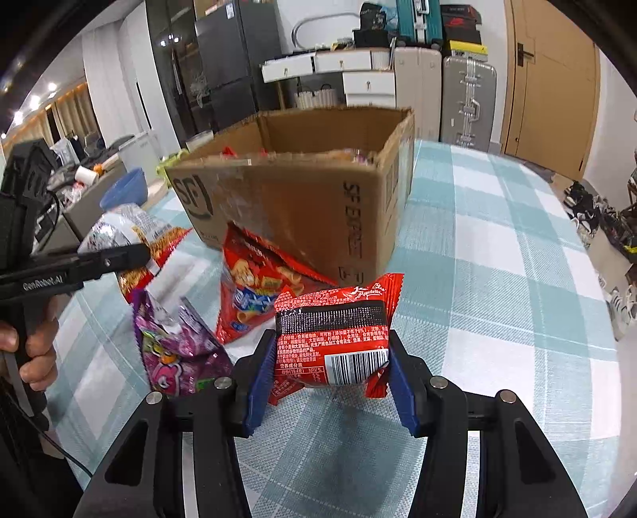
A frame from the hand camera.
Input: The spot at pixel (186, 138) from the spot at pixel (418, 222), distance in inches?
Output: Roughly 146.8 in.
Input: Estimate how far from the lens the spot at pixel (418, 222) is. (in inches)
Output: About 10.5 in.
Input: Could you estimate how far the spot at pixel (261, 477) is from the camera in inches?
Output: That's 4.5 in.
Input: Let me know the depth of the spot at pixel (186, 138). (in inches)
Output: About 104.2 in.
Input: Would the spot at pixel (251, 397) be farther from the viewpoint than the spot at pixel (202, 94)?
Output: No.
